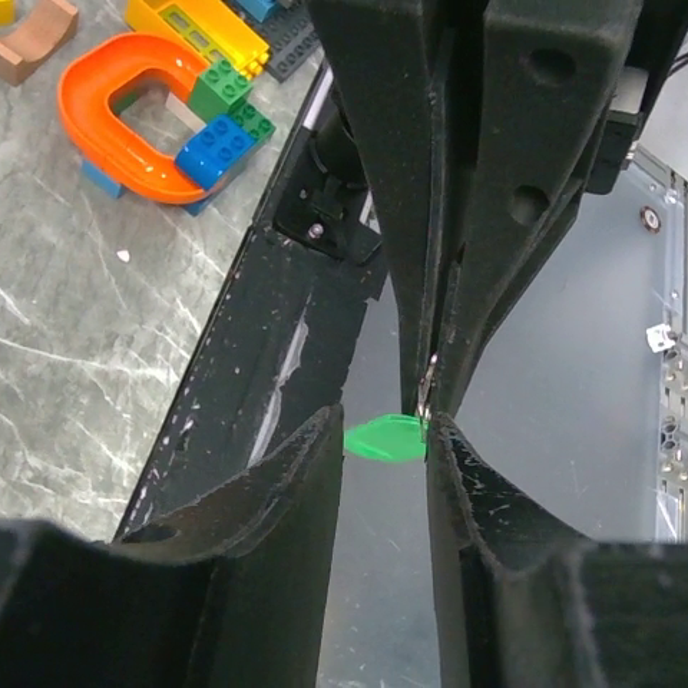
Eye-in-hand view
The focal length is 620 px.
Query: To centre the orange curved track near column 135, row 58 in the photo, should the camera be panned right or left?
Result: left
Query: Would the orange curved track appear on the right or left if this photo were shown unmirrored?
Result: left
